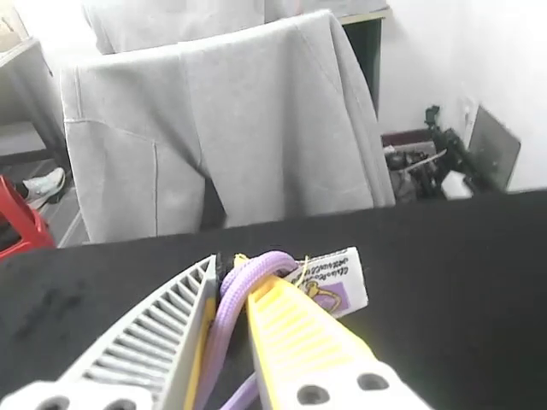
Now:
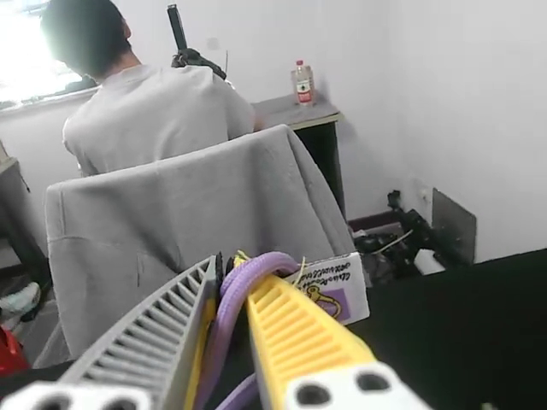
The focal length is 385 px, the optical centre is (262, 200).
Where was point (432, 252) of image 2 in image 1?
[463, 175]
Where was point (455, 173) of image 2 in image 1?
[507, 92]
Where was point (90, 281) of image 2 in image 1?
[109, 169]
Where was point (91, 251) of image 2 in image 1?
[110, 138]
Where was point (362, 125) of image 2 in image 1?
[412, 28]
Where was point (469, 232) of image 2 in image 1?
[509, 158]
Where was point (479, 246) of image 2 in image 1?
[517, 173]
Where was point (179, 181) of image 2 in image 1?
[204, 69]
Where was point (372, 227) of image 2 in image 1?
[402, 144]
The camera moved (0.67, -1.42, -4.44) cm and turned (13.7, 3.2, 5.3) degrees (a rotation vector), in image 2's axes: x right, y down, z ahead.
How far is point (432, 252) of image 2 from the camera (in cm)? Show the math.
Same point in image 1: (463, 175)
Lens distortion: small
With the camera's turn undone = (463, 175) rotated by (-13.7, -3.2, -5.3) degrees = (439, 250)
Shift in x = 439 - 432 = 7 px, too small to triangulate
Estimated depth ~ 175.2 cm
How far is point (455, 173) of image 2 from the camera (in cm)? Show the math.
Same point in image 1: (507, 92)
Lens distortion: small
With the camera's turn undone = (507, 92) rotated by (-13.7, -3.2, -5.3) degrees = (462, 169)
Shift in x = 462 - 455 = 7 px, too small to triangulate
Estimated depth ~ 148.8 cm
